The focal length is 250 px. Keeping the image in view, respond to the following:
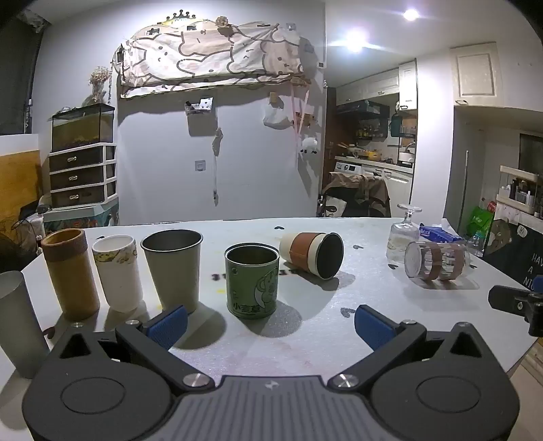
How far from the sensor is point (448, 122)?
1367mm

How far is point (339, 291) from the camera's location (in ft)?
1.32

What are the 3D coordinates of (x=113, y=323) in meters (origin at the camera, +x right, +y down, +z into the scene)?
(-0.217, 0.104, 0.290)

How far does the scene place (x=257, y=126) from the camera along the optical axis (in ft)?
3.95

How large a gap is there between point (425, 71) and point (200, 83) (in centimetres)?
181.2

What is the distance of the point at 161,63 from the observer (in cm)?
93.0

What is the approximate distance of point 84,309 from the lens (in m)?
0.28

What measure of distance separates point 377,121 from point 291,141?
233.2 centimetres

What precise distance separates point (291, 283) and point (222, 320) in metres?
0.14

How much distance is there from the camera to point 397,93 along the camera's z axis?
1.95 meters

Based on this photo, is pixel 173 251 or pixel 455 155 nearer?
pixel 173 251

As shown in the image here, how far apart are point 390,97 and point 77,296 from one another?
2976 millimetres

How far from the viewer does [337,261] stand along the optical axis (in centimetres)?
44.7

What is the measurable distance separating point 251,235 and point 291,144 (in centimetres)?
83.9

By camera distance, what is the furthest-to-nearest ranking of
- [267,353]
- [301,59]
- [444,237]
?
[301,59], [444,237], [267,353]

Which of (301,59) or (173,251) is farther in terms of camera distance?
(301,59)

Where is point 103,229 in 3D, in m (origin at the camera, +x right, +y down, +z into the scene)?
(-0.509, -0.056, 0.647)

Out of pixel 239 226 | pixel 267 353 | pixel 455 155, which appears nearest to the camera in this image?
pixel 267 353

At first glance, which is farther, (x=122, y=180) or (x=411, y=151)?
(x=411, y=151)

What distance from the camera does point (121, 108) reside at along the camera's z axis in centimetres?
99.7

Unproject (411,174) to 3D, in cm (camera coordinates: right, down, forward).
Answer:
(123.6, -65.3, 192.4)

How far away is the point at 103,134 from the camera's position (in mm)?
913

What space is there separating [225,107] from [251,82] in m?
0.19
